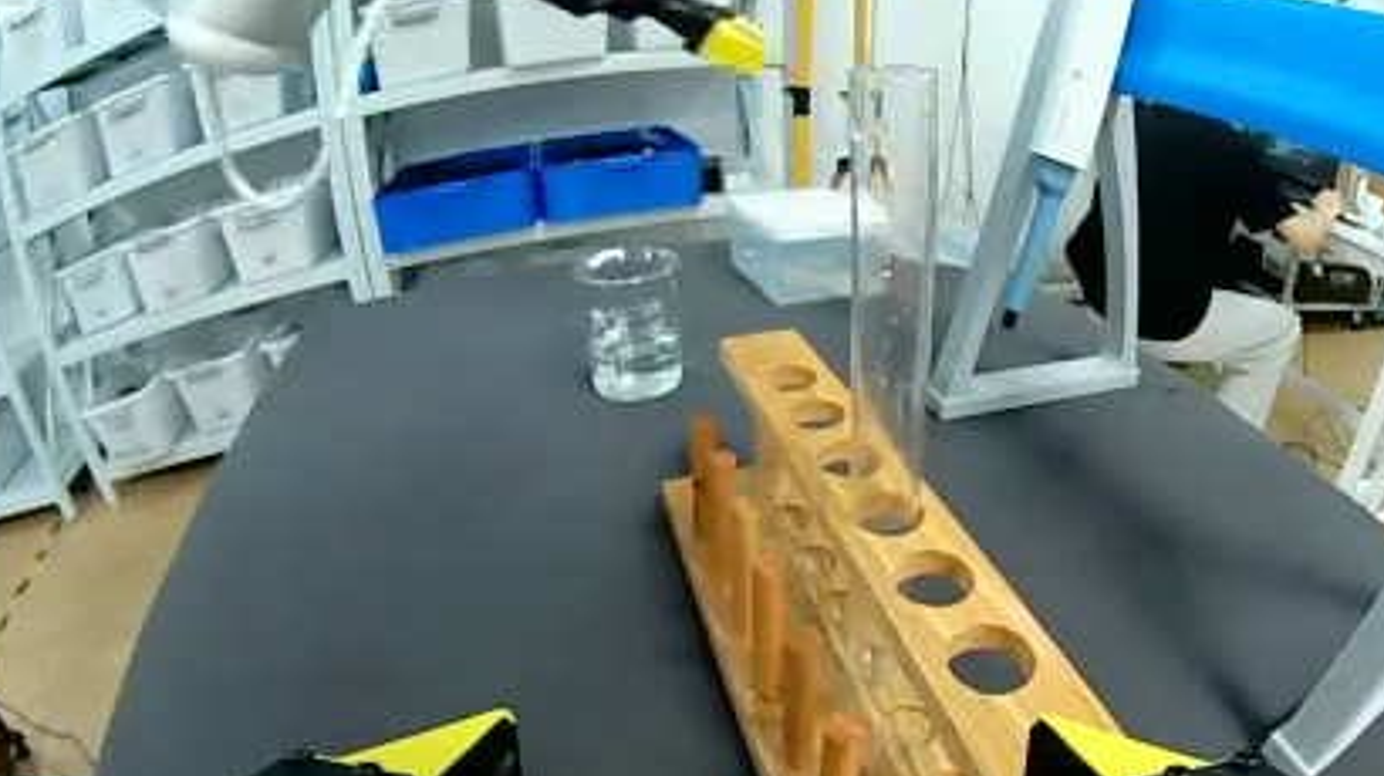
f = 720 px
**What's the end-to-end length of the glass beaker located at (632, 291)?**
3.8 inches end to end.

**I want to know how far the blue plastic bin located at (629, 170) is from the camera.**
64.4 inches or so.

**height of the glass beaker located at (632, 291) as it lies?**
It stands 3.2 inches high.

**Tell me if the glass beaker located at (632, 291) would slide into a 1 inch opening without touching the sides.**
no

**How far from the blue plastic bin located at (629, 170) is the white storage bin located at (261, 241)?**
Estimated: 39.8 inches.

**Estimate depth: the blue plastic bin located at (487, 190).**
Maybe 61.4 inches.

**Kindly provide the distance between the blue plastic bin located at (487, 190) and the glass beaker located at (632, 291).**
It's about 57.0 inches.

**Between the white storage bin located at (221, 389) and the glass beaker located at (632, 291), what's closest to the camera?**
The glass beaker is closer.

